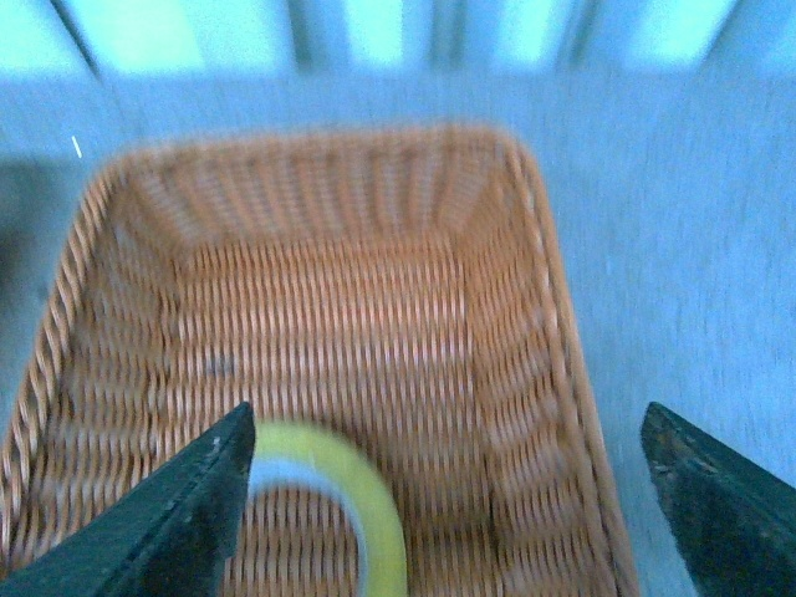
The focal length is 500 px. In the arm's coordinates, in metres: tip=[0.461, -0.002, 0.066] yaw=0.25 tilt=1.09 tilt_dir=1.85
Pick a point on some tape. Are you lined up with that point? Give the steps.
Tape: at (373, 510)
Where the gripper would land, going straight down: (427, 528)
Error right in the picture ≈ -0.021 m
Error up in the picture ≈ -0.001 m
Picture right, in the arm's axes = (cos(yaw), sin(yaw)) = (cos(0.25), sin(0.25)) = (0.969, 0.247)
Picture up, in the arm's axes = (-sin(yaw), cos(yaw)) = (-0.247, 0.969)
Move = error right × picture right + error up × picture up = -0.021 × (0.969, 0.247) + (-0.001) × (-0.247, 0.969) = (-0.020, -0.006) m
New position = tip + move = (0.461, -0.002) + (-0.020, -0.006) = (0.441, -0.008) m
Length of the move = √((-0.020)² + (-0.006)²) = 0.021 m
Lined up (within 0.02 m)? 0.021 ≥ 0.02, so no
